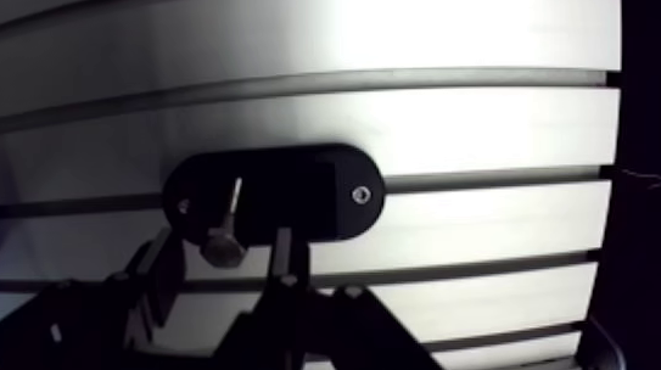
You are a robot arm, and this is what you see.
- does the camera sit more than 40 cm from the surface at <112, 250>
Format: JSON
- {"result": false}
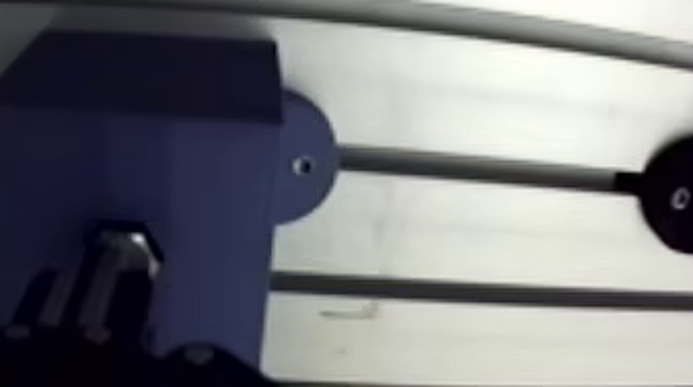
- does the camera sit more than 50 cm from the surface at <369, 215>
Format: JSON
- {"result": false}
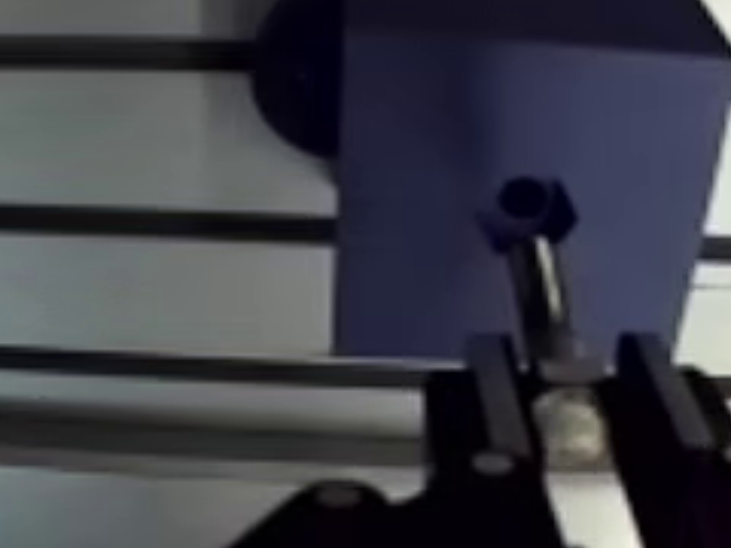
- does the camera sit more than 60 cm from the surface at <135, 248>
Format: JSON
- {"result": false}
